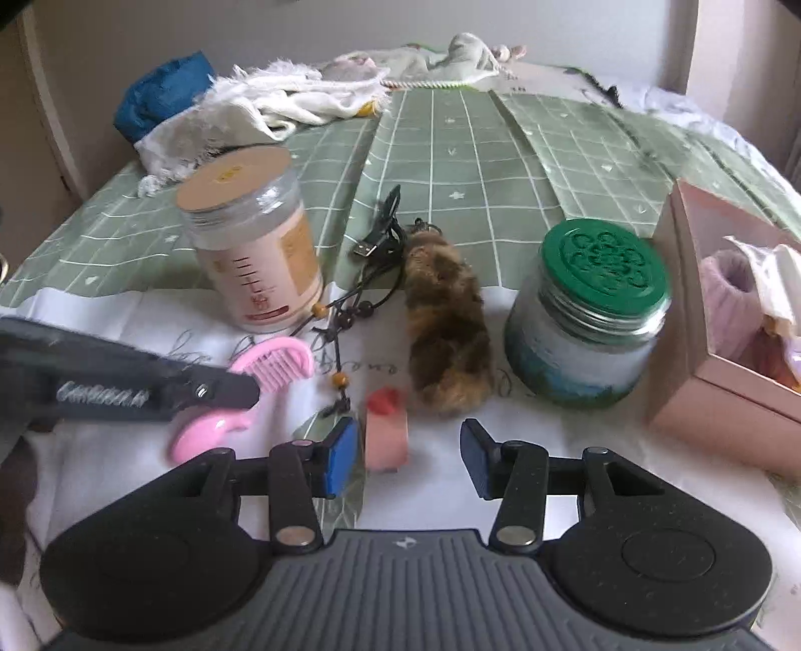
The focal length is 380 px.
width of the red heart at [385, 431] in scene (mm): 20
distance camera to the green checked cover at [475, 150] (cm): 38
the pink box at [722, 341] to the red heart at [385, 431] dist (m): 0.21
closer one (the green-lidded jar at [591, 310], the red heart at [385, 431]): green-lidded jar
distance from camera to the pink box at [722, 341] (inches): 7
